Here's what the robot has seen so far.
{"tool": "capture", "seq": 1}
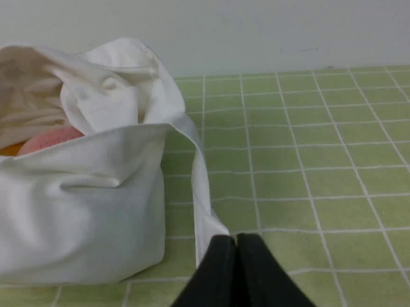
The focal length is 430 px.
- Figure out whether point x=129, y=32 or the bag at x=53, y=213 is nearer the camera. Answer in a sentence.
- Depth-wise, of the bag at x=53, y=213 and point x=129, y=32, the nearer is the bag at x=53, y=213.
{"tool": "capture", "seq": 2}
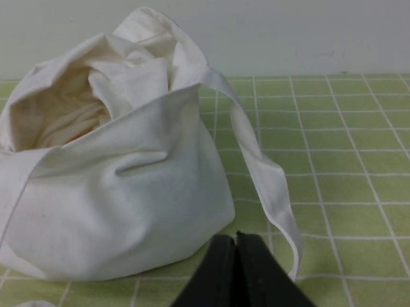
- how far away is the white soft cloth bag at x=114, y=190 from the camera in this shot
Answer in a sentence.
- Relative to the camera, the white soft cloth bag at x=114, y=190 sits at a depth of 9.6 inches.
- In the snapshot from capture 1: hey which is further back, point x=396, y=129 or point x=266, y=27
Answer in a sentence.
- Of point x=396, y=129 and point x=266, y=27, the more distant from the viewpoint is point x=266, y=27.
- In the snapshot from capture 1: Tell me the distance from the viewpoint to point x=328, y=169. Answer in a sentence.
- The estimated depth of point x=328, y=169 from the camera is 14.6 inches.
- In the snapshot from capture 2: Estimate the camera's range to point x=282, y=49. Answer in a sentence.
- The camera sees point x=282, y=49 at a depth of 20.1 inches.
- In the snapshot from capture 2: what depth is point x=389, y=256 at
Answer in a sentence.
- The distance from the camera to point x=389, y=256 is 11.7 inches.
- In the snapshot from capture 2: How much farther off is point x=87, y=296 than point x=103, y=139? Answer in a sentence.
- Point x=87, y=296 is farther from the camera than point x=103, y=139 by 2.1 inches.
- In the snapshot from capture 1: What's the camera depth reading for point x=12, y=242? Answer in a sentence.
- Looking through the camera, point x=12, y=242 is about 9.0 inches away.
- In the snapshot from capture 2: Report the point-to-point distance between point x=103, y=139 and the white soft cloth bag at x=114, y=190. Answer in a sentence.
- The vector from point x=103, y=139 to the white soft cloth bag at x=114, y=190 has a length of 1.3 inches.
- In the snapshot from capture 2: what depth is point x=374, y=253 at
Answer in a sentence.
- Along the camera's viewing axis, point x=374, y=253 is 11.8 inches out.
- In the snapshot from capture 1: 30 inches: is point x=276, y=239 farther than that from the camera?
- No
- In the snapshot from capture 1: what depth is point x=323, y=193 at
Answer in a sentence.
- Point x=323, y=193 is at a depth of 13.7 inches.
